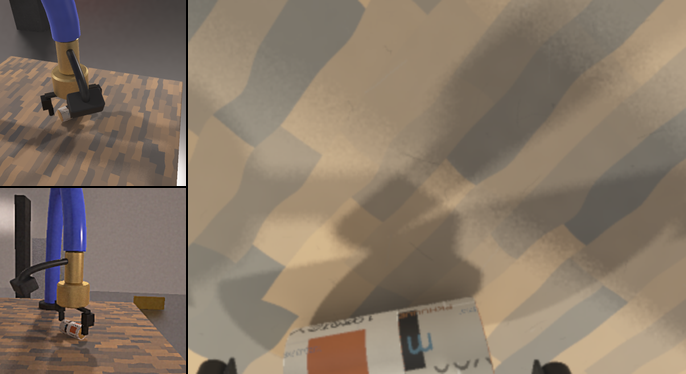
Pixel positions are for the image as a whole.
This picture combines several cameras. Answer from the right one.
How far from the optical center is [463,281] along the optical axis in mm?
152

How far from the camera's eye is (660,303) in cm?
16.7

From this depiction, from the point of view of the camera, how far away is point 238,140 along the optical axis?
0.393 feet

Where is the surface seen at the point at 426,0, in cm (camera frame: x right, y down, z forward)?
(-0.3, -4.7, 11.1)

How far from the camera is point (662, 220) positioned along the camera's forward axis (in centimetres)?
15.1

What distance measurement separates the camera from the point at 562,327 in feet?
0.547

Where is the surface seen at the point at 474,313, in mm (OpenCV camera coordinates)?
(11, 38, 135)

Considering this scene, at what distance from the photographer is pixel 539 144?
0.133 meters

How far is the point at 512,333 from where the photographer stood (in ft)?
0.542

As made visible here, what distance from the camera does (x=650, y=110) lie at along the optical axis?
13.4cm

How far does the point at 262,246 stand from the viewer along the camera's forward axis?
13.6cm

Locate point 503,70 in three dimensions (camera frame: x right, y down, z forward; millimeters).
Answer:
(18, -32, 122)
